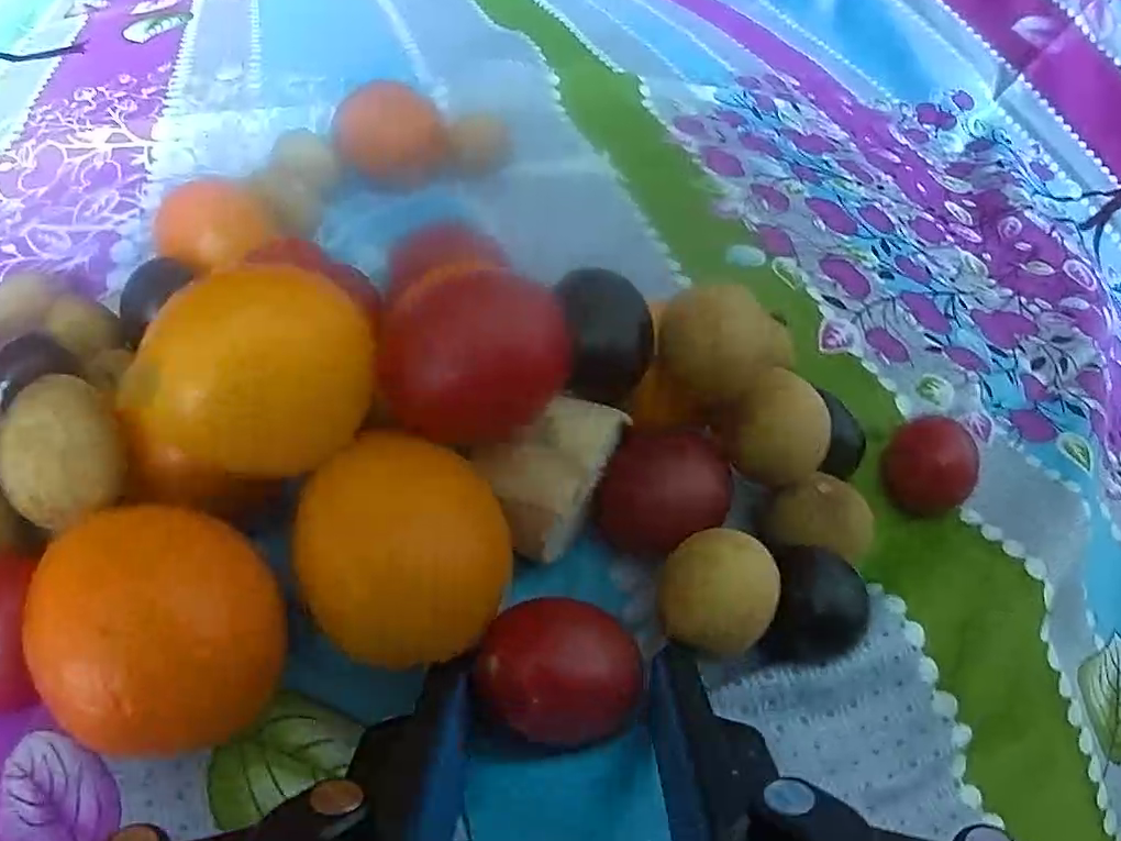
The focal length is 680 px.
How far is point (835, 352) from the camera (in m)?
0.20
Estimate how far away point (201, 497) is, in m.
0.10
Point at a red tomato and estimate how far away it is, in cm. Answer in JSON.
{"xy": [556, 672], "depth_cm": 10.5}
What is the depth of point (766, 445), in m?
0.13
